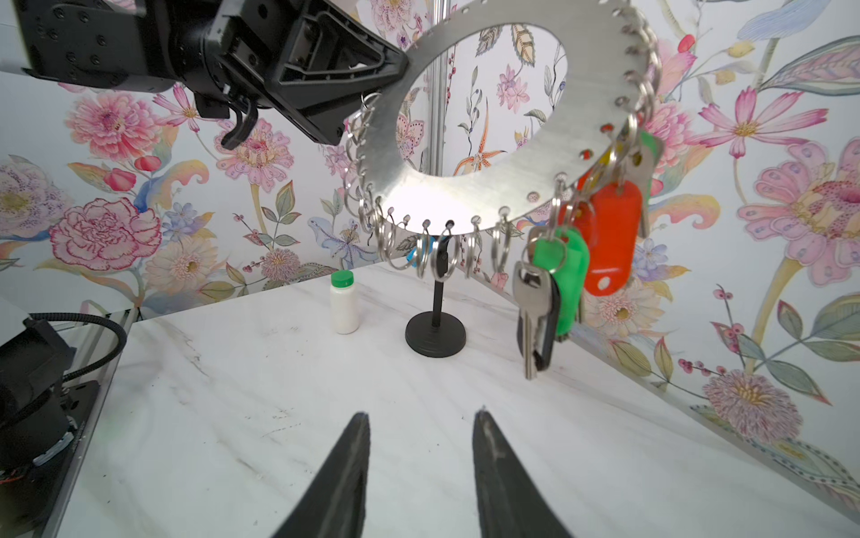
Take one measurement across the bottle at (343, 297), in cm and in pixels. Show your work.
True size ≈ 11.3 cm
Edge pixels: (342, 270), (346, 333)
Apparent size = √((346 - 342)² + (333 - 270)²) = 63 px
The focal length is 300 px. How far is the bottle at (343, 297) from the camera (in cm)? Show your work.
Distance from the camera = focal length · true size / apparent size = 300 · 11.3 / 63 = 53.8 cm
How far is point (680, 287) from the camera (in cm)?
46.4
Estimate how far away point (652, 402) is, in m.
0.450
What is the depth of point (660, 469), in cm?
36.5
